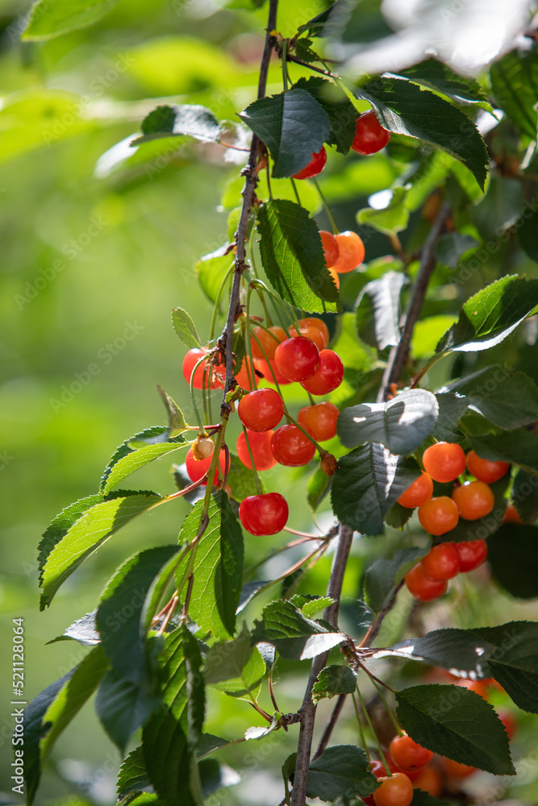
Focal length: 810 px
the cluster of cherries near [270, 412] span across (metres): 0.065
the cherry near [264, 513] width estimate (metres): 0.020
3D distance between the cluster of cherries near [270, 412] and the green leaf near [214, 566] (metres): 0.063
